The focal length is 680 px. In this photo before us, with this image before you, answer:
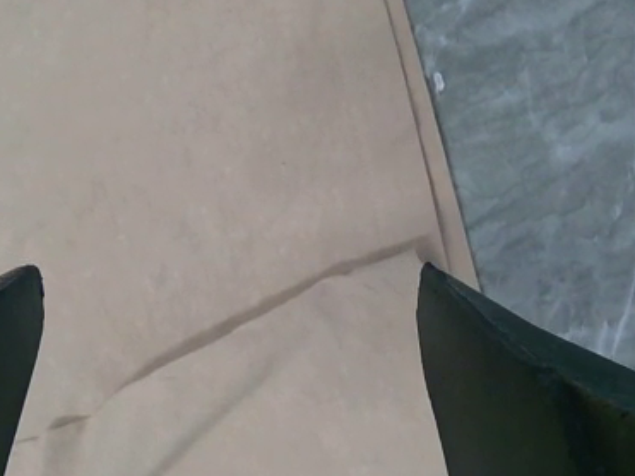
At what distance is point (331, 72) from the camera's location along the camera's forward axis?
10.27 inches

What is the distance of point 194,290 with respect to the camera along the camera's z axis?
27.7cm

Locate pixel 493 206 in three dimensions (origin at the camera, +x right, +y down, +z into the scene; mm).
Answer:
(66, -12, 261)

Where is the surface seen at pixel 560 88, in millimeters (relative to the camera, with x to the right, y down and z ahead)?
(88, -55, 253)

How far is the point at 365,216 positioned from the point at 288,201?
3.1 cm

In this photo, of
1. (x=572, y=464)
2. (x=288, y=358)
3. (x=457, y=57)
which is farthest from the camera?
(x=288, y=358)

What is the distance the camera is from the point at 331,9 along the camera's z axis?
0.846 feet

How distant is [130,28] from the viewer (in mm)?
268

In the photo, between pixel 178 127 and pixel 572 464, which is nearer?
pixel 572 464

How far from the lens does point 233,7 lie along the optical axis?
26.2 cm

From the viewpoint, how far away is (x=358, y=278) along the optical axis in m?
0.27

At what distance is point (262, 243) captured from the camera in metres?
0.27

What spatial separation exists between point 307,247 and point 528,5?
12.2 cm

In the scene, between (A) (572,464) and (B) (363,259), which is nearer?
(A) (572,464)

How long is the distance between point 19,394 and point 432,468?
7.31 inches

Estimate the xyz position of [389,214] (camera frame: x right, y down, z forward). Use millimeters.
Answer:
(27, -9, 264)

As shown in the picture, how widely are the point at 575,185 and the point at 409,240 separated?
0.06 meters

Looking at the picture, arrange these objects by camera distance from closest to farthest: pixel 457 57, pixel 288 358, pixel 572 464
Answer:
1. pixel 572 464
2. pixel 457 57
3. pixel 288 358

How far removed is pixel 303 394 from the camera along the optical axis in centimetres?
27.7

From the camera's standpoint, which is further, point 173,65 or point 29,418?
point 29,418

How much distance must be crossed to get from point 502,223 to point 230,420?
5.31 inches

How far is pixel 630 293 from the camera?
0.26 m

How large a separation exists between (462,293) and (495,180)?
142 millimetres
